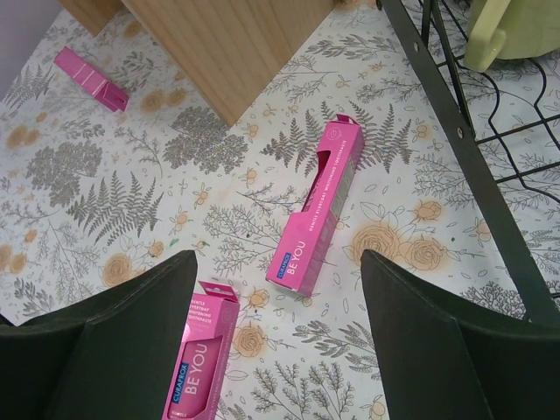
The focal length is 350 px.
### How far must the arm move sideways so the gripper is aligned with the pink carton seen at (304, 244) in centimeters?
The side offset from the fingertips to the pink carton seen at (304, 244) works out to 2.1 cm to the right.

### How far ahead along the tool axis is the pink carton seen at (304, 244) from the TCP in centimeters?
The axial distance from the jaws to the pink carton seen at (304, 244) is 8.4 cm.

### Should the end effector go left or right so it's aligned with the yellow-green mug seen at (508, 30)?
In this image, the yellow-green mug seen at (508, 30) sits on the gripper's right.

